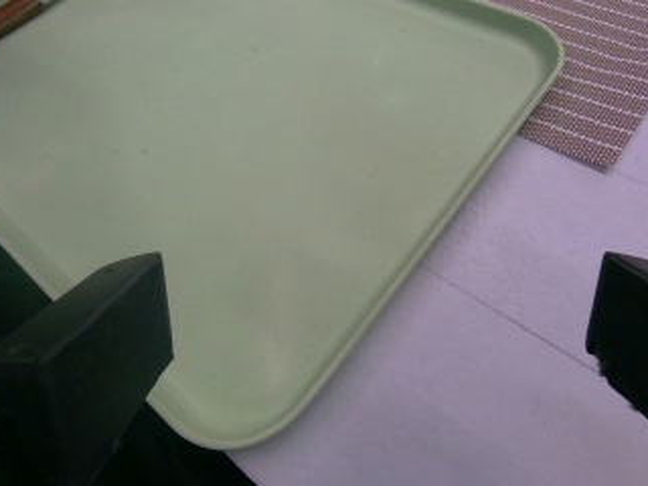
[request] how about point (547, 270), is it farther than 30 centimetres from the camera
Write 1 for yes and 0 for no.
[reply] 0
[request] how about point (391, 298), is it farther than 8 centimetres from the camera
Write 1 for yes and 0 for no.
[reply] 1
[request] how about point (134, 211), is it farther than 30 centimetres from the camera
Write 1 for yes and 0 for no.
[reply] 0
[request] how about point (553, 410), is it farther than 29 centimetres from the camera
Write 1 for yes and 0 for no.
[reply] 0
[request] how about point (616, 452), is it farther than 28 centimetres from the camera
Write 1 for yes and 0 for no.
[reply] 0
[request] how about point (316, 183), is it farther than 12 centimetres from the camera
Write 1 for yes and 0 for no.
[reply] 1
